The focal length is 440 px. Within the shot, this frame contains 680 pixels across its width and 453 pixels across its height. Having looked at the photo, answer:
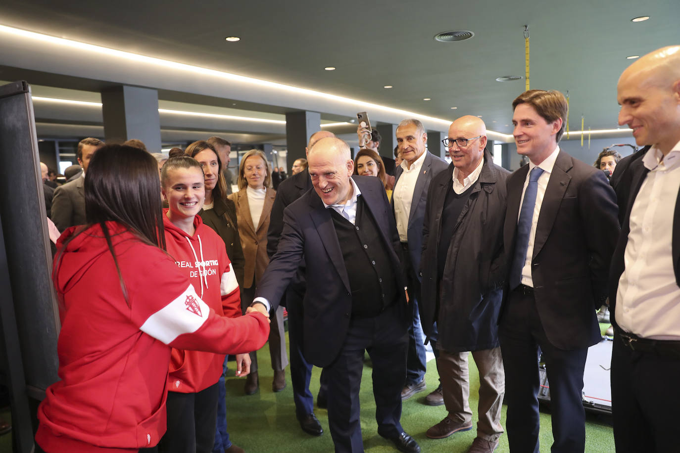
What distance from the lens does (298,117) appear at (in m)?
9.99

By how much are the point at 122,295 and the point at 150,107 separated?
6203 mm

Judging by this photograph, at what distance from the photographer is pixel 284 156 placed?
2261 centimetres

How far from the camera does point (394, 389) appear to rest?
7.98 feet

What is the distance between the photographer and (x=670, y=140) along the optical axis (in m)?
1.34

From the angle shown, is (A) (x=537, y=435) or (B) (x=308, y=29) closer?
(A) (x=537, y=435)

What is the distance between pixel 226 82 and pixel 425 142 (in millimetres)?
5435

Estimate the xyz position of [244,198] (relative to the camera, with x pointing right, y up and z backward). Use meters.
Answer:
(-0.74, 0.22, -3.45)

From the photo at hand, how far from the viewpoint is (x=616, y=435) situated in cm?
161

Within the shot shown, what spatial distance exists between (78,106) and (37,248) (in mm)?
10763

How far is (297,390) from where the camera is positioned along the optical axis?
294cm

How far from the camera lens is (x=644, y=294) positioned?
1394 millimetres

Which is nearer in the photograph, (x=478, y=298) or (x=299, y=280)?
(x=478, y=298)

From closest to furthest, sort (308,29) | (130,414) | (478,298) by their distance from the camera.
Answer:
(130,414)
(478,298)
(308,29)

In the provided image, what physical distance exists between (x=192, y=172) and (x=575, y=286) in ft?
5.73

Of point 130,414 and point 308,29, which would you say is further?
point 308,29

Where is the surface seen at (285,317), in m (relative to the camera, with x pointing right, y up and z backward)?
(-0.64, -1.07, -5.21)

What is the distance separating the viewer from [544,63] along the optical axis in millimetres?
7281

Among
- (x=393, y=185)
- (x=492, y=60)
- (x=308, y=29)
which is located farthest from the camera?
(x=492, y=60)

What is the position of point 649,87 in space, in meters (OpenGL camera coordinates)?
(0.90, 0.41, -1.30)

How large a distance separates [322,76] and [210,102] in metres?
2.13

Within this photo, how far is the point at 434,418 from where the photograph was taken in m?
2.96

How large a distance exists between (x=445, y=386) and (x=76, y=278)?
219 cm
